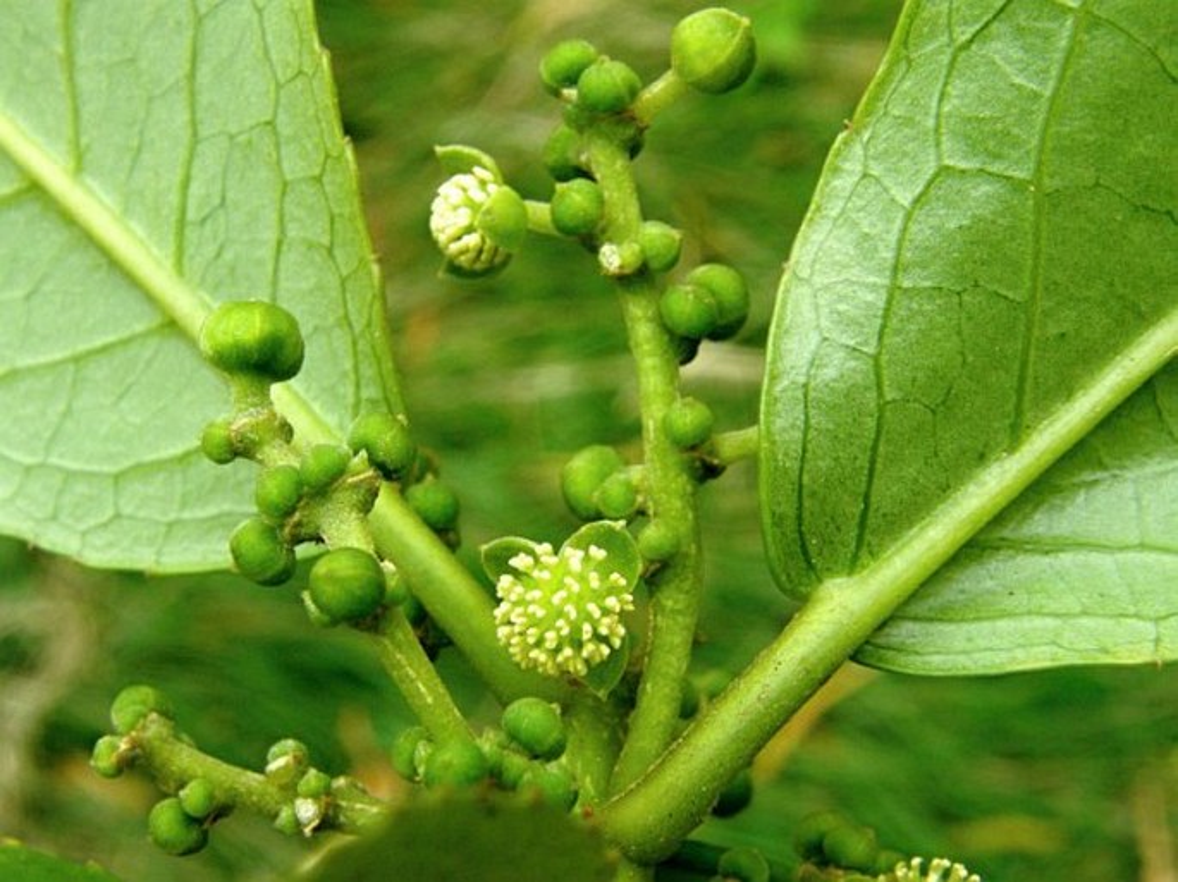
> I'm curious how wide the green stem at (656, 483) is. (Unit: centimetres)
0.2 cm
